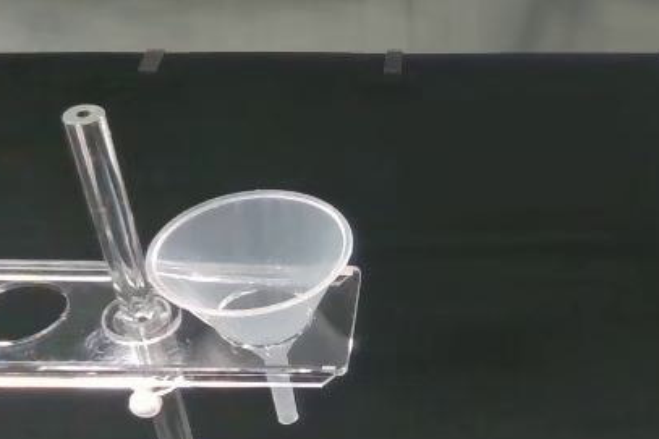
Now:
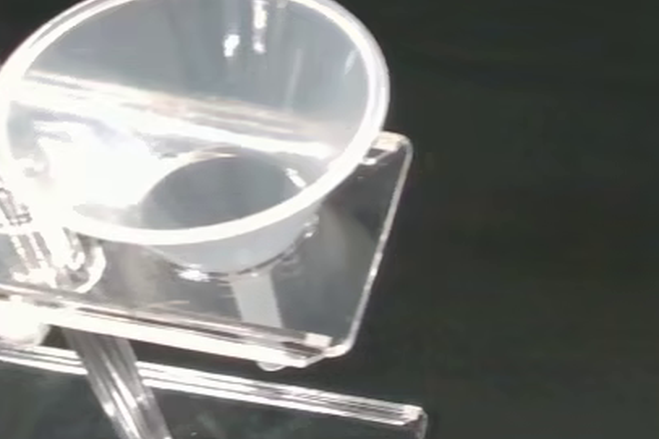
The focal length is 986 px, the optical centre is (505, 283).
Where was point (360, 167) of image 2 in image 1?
[333, 286]
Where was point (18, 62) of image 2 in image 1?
[154, 245]
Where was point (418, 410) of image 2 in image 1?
out of view
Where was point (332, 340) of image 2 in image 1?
[337, 368]
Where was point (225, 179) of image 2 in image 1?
[261, 299]
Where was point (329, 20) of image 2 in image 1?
[312, 207]
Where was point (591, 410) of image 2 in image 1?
out of view
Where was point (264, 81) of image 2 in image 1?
[276, 245]
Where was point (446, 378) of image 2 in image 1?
out of view
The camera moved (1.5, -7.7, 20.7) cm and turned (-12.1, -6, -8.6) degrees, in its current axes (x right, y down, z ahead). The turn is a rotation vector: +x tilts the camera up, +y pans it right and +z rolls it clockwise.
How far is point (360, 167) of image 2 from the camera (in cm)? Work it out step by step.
Same point in image 1: (333, 286)
Lens distortion: small
Without the rotation = (333, 286) rotated by (12.1, 6, 8.6) degrees = (452, 58)
Disparity in y = 58 - 167 = -109 px
Pixels from centre = 58 - 283 = -225 px
Depth = (focal length * move down - pixels from centre * move ahead) / disparity = (986 * (-7.7) - (-225) * 20.7) / (-109) = (-7592.2 - (-4657.5)) / (-109) = -2934.7 / (-109) = 26.9 cm
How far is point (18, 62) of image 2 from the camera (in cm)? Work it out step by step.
Same point in image 1: (154, 245)
Lens distortion: too large to triangulate
Depth: about 23.1 cm
